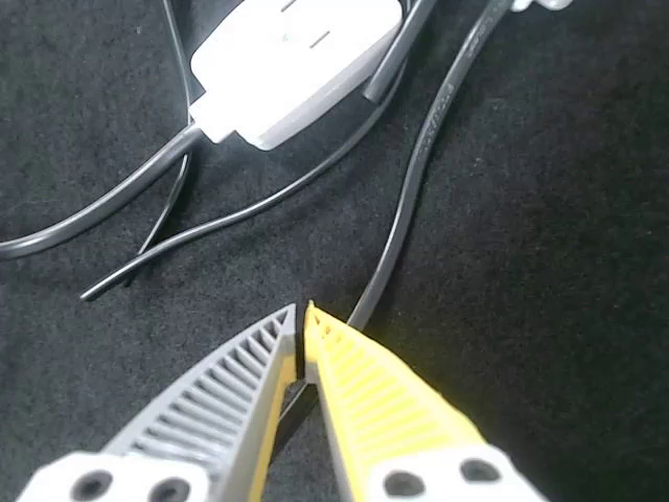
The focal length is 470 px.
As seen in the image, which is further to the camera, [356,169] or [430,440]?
[356,169]

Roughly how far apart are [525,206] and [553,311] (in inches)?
1.09

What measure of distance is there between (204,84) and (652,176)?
4.51 inches

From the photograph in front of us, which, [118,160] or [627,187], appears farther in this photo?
[118,160]

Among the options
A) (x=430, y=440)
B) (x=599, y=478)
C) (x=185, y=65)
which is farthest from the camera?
(x=185, y=65)

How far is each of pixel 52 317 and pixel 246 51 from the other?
0.099 metres

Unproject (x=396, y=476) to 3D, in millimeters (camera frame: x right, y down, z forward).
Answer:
(11, 36, 74)

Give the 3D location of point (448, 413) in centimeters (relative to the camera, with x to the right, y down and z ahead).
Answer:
(2.3, 3.1, 8.9)

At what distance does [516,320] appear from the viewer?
0.404 feet

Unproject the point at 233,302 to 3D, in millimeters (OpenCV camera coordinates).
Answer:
(-26, 17, 136)

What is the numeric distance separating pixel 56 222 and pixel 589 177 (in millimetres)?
152

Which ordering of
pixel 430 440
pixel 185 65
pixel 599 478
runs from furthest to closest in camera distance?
1. pixel 185 65
2. pixel 599 478
3. pixel 430 440

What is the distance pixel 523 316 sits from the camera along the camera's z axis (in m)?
0.123

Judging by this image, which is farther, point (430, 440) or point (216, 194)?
point (216, 194)

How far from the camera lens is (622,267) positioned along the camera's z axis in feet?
0.392

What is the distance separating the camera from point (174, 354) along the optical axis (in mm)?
139

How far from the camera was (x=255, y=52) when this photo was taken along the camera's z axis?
118 millimetres

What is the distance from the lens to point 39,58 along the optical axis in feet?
0.494

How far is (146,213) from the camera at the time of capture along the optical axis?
0.466 ft

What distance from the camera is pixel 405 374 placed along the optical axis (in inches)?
3.87

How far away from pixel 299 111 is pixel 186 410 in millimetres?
73

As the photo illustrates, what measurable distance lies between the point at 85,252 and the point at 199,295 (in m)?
0.039

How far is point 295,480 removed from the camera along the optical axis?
132 millimetres
